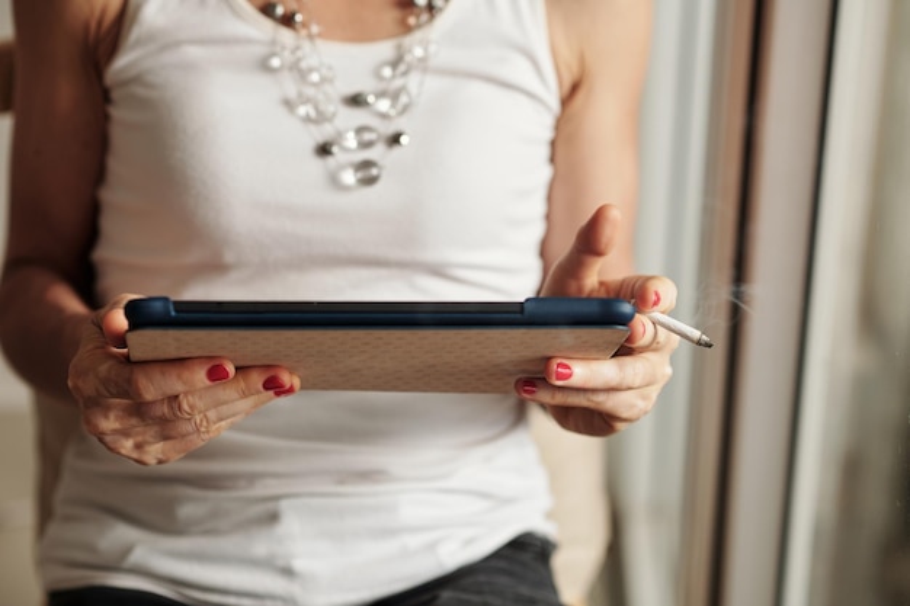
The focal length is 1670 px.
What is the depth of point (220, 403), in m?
0.827
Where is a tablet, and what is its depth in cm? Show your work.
Location: (383, 340)
Opposite edges: (130, 336), (622, 340)
Apparent size = √((622 - 130)² + (340 - 336)²) = 492 px
Physical size ≈ 22.7 cm
Depth = focal length · physical size / apparent size = 1670 · 22.7 / 492 = 77.1 cm
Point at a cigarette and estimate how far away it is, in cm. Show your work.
Location: (681, 329)
Opposite edges: (644, 314), (713, 345)
Apparent size = √((713 - 644)² + (345 - 314)²) = 76 px
Physical size ≈ 3.8 cm
Depth = focal length · physical size / apparent size = 1670 · 3.8 / 76 = 83.5 cm
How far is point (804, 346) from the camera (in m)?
0.985
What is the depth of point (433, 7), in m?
0.989
